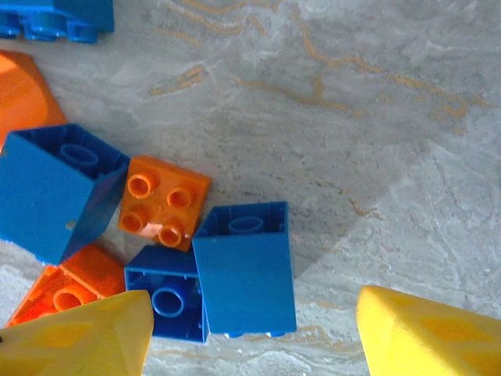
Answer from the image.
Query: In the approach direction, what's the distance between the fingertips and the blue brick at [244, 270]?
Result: Approx. 1.1cm.
